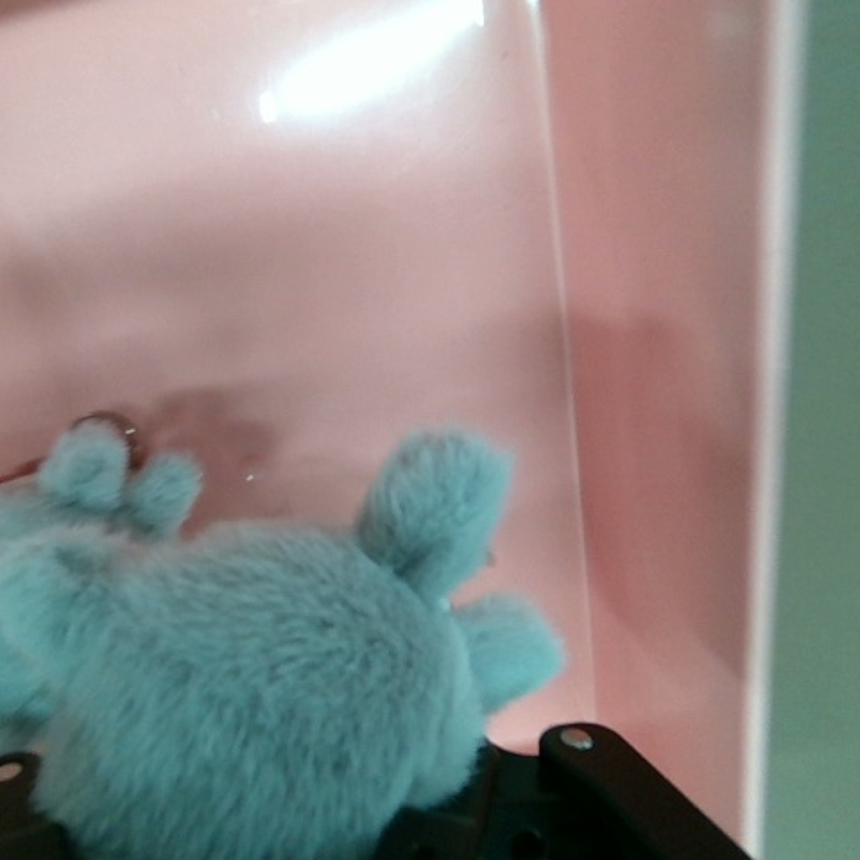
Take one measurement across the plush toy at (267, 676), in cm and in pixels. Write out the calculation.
Real size ≈ 8.1 cm
Edge pixels: (43, 735), (530, 609)
Apparent size = √((530 − 43)² + (735 − 609)²) = 503 px
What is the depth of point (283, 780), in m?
0.083
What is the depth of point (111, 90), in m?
0.193
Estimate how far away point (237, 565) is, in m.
0.101
